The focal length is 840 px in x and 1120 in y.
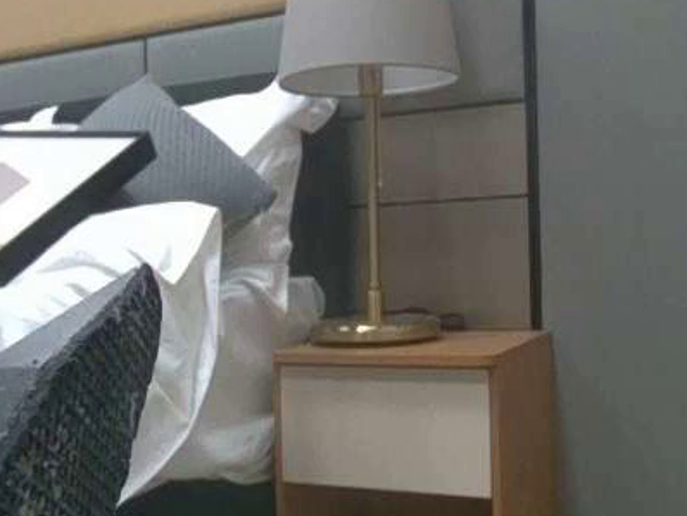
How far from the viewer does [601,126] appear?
4.793ft

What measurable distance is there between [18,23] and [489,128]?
45.33 inches

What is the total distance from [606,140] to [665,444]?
16.34 inches

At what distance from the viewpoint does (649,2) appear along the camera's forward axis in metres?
1.420

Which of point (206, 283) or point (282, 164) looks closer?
point (206, 283)

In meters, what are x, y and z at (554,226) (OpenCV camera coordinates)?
(0.388, -0.043, 1.500)

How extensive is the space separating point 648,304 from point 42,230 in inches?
38.15

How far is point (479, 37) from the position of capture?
5.165 ft

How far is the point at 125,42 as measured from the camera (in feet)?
6.349

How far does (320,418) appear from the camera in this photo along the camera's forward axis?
1.354 metres

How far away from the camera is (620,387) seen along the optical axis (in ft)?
4.727

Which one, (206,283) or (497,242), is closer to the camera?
(206,283)

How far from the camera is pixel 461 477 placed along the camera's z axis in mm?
1234

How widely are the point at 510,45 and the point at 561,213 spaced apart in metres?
0.257

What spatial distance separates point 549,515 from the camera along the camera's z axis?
4.765 ft

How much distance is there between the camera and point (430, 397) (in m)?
1.258

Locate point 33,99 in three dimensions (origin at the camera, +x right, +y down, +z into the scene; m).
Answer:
(-0.697, -0.271, 1.993)

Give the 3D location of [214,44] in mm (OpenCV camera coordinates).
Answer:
(-271, -346, 1851)

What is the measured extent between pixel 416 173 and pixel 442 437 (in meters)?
0.500

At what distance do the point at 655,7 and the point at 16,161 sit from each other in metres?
1.071
